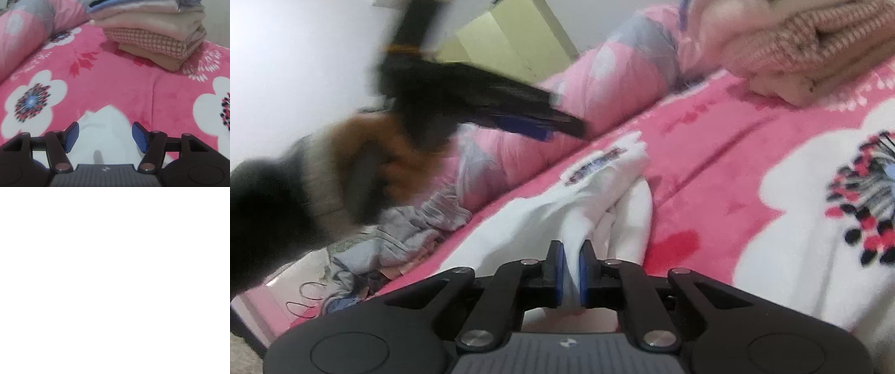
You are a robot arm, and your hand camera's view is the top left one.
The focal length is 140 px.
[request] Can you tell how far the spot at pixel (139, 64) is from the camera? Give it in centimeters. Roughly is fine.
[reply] around 42 cm
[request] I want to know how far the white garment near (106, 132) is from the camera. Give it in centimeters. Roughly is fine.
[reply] around 24 cm
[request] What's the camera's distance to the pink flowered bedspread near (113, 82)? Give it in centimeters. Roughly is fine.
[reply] around 38 cm
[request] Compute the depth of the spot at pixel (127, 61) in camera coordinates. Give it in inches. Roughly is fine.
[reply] around 17 in
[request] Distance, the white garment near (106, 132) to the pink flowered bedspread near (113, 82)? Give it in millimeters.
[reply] around 174 mm
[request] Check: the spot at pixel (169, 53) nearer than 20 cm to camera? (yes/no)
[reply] no
